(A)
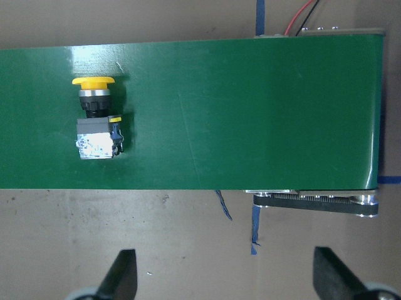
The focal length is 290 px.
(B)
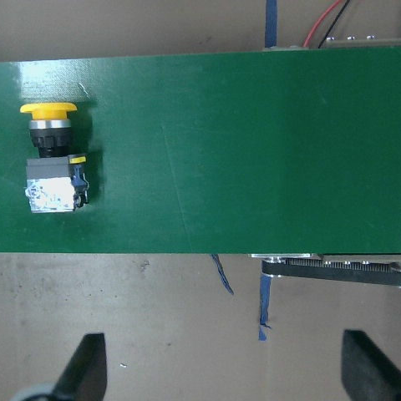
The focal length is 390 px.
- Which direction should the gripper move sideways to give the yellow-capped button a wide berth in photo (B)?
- right
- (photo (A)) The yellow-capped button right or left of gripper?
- left
